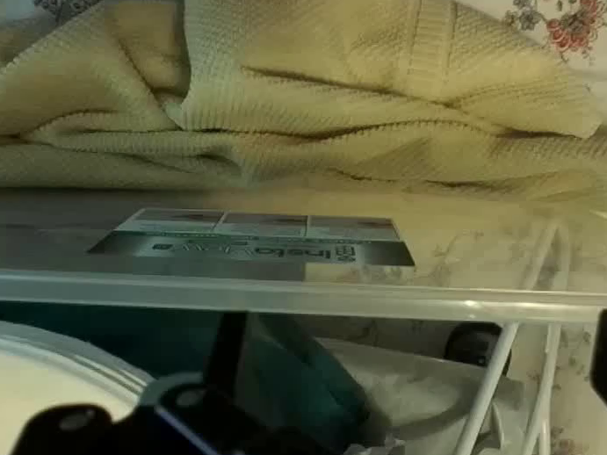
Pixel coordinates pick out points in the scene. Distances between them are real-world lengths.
**Question:** Based on this photo, what's the distance between pixel <510, 49> and pixel <286, 336>? Answer in a sentence.
**Answer:** The estimated distance from pixel <286, 336> to pixel <510, 49> is 250 millimetres.

**Question:** Roughly how far is pixel <558, 434> from pixel <282, 436> in the actual scene? Tell me briefly.
**Answer:** Straight-line distance, pixel <558, 434> to pixel <282, 436>: 567 millimetres.

**Question:** Is pixel <593, 11> more in the foreground than pixel <282, 436>?
**Answer:** No.

**Question:** Quick one: depth of pixel <510, 49>? Answer in a sentence.
**Answer:** Pixel <510, 49> is at a depth of 449 millimetres.

